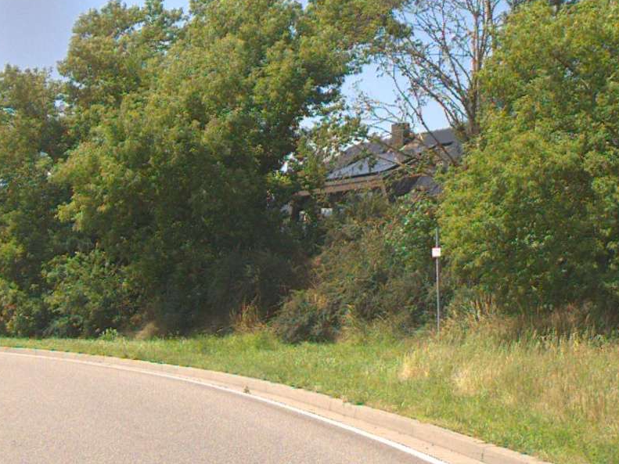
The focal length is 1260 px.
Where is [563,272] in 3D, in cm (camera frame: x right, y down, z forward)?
(539, 83, 2707)

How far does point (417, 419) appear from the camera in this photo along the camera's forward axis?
13.3 meters

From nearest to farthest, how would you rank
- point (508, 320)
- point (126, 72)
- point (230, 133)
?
point (508, 320)
point (230, 133)
point (126, 72)

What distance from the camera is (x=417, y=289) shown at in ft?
98.3

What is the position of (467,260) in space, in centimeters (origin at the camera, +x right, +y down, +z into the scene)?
(365, 62, 2943)

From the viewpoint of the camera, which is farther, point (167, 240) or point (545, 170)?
point (167, 240)

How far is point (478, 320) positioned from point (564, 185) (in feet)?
10.9

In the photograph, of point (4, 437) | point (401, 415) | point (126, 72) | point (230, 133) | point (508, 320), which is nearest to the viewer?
point (4, 437)

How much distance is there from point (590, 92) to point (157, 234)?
1597 cm

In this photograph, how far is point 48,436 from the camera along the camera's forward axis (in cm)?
1262

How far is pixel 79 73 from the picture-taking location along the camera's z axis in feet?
135

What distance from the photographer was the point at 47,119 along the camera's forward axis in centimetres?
4670

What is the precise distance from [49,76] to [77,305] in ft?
31.3

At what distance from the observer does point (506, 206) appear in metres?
25.2

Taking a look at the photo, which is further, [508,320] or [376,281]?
[376,281]

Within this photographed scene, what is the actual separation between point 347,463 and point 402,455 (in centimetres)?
74

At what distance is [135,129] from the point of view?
3636cm

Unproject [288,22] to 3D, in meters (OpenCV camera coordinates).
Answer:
(-0.66, -6.22, 39.52)

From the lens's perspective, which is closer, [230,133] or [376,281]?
[376,281]

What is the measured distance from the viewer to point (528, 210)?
25.0 metres

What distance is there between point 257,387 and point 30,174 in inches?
1151

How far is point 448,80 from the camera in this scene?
104 feet

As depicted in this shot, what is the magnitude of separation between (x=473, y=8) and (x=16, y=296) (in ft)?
70.7
